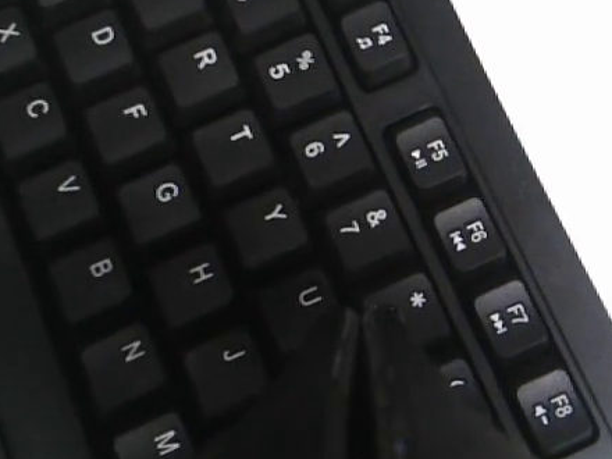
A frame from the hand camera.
**Question:** Let me know the depth of the surface at (21, 124). Answer in inches. Round it.
**Answer:** 6 inches

**Question:** Between the surface at (413, 447) and the surface at (36, 123), which is at greater depth?
**Answer:** The surface at (36, 123)

**Question:** The surface at (330, 298) is how far from the camera, in inches? Round it.
**Answer:** 6 inches

**Question:** Compute the depth of the surface at (248, 220) in camera coordinates. Answer in inches. Round it.
**Answer:** 6 inches

**Question:** Quick one: depth of the surface at (353, 366), in inches? Round it.
**Answer:** 4 inches

**Question:** distance camera the surface at (61, 449)
Answer in inches. Round it.
**Answer:** 6 inches

**Question:** Give me the direct distance from the surface at (36, 123) to the surface at (413, 447). Answer in inches. Round it.
**Answer:** 5 inches

